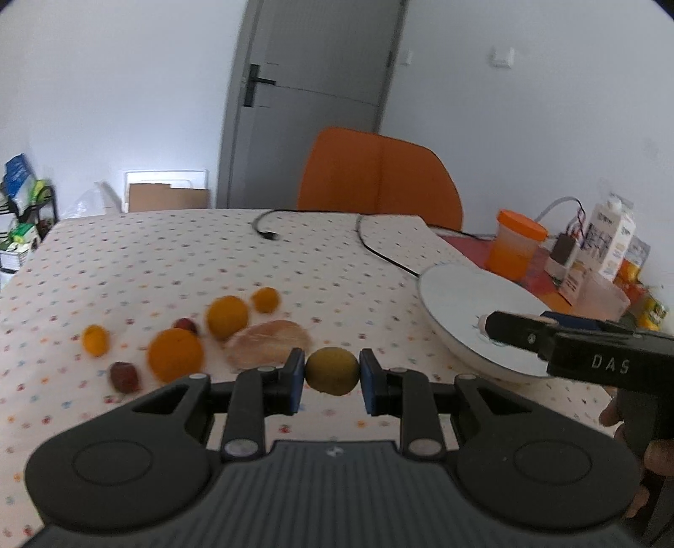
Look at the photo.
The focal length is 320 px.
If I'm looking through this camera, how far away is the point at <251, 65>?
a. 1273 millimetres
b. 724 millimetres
a.
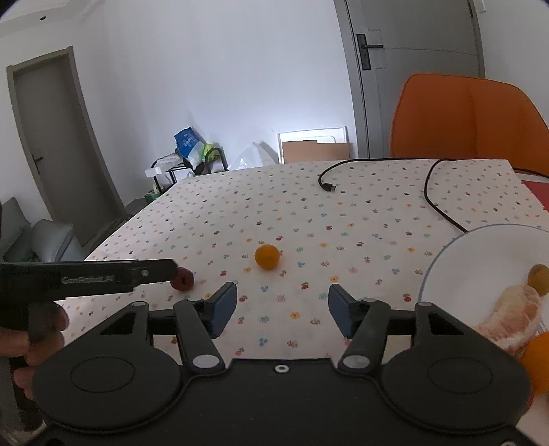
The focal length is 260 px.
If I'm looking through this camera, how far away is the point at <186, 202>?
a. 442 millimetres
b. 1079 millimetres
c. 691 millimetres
a.
